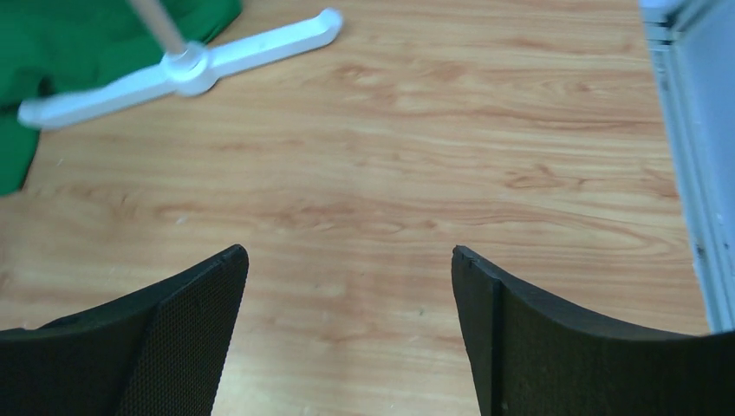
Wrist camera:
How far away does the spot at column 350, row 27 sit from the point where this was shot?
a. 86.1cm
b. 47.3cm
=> b
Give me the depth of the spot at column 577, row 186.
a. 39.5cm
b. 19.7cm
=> a
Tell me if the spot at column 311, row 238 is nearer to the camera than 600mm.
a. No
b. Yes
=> b
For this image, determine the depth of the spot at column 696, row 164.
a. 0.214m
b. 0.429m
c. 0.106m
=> b
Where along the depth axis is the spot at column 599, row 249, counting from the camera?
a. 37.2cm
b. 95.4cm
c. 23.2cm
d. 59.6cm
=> a
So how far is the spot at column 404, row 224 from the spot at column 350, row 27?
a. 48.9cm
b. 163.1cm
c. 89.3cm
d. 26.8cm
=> d
